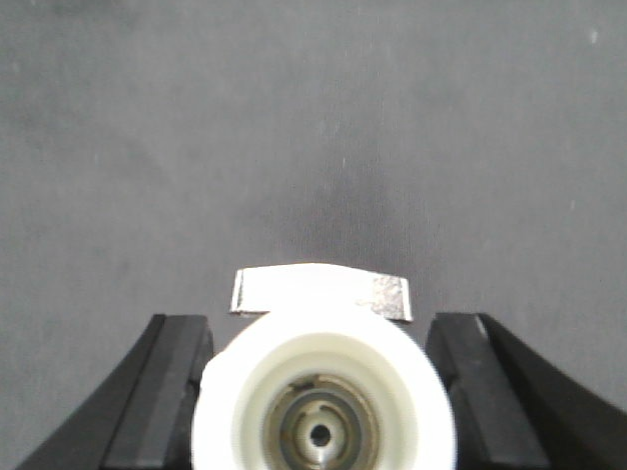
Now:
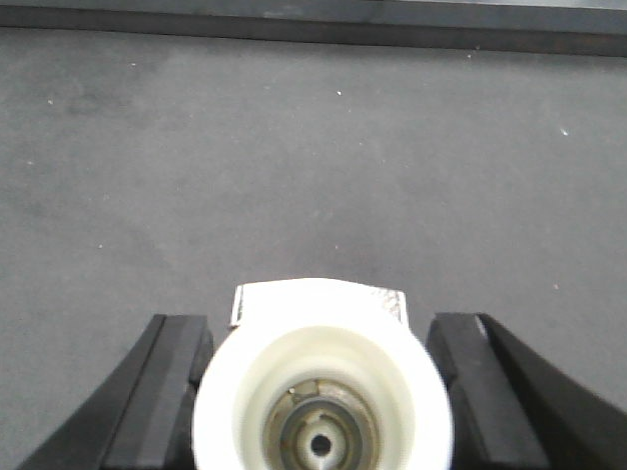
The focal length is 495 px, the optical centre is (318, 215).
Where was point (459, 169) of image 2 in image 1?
[477, 76]
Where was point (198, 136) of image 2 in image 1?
[194, 38]
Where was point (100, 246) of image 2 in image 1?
[95, 159]
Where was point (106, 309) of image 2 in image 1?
[106, 224]
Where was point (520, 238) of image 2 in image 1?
[539, 152]
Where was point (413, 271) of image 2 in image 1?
[423, 187]
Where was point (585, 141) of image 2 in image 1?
[617, 45]
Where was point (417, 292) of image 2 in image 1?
[426, 209]
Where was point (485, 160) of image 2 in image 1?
[506, 66]
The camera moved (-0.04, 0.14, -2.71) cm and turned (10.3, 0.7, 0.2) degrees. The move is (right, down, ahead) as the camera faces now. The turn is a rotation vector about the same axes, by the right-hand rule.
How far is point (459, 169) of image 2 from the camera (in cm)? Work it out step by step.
Same point in image 1: (477, 76)
Lens distortion: small
Corrected for the turn = (477, 76) rotated by (-10.3, -0.7, -0.2) degrees = (465, 168)
Parallax in x = 465 − 459 = 6 px, too small to triangulate
Estimated depth ≈ 65.0 cm
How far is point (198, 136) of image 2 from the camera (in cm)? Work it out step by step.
Same point in image 1: (194, 38)
Lens distortion: small
Corrected for the turn = (194, 38) rotated by (-10.3, -0.7, -0.2) degrees = (193, 133)
Parallax in x = 193 − 198 = -5 px, too small to triangulate
Estimated depth ≈ 68.5 cm
